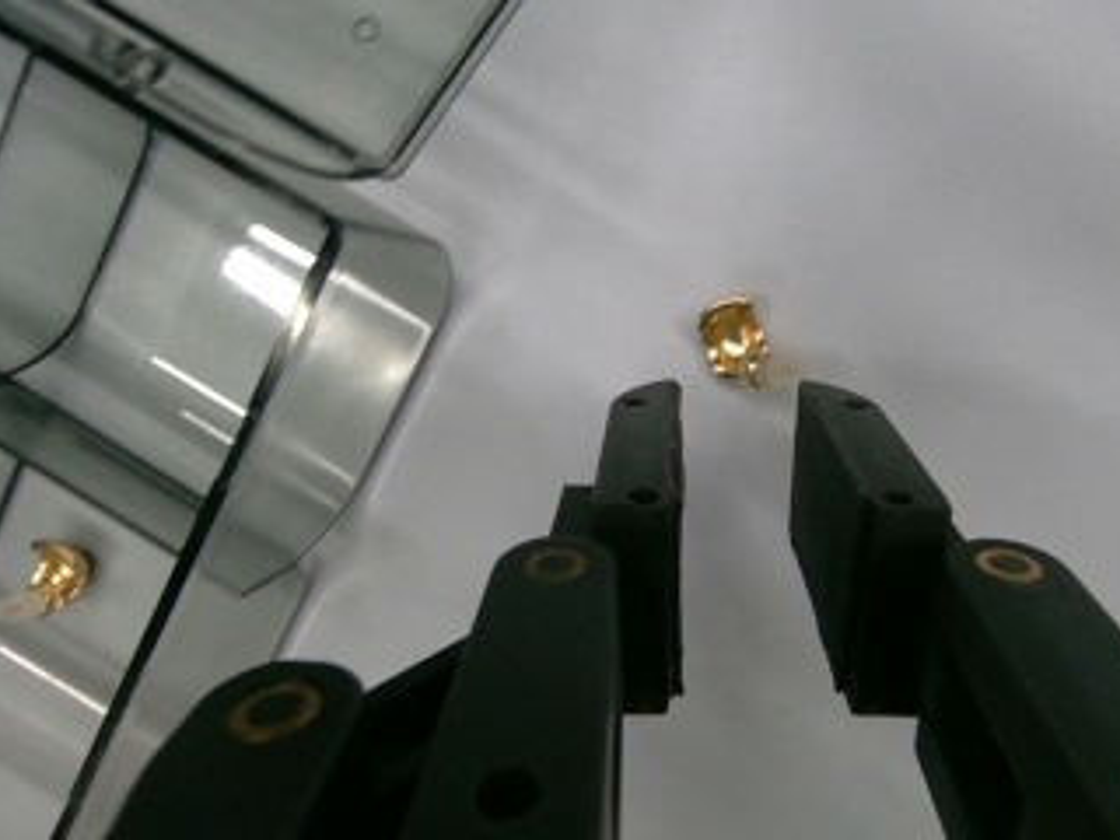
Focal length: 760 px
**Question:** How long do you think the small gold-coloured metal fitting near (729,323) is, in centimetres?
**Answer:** 1.3

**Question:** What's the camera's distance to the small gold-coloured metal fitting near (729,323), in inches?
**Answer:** 4.8

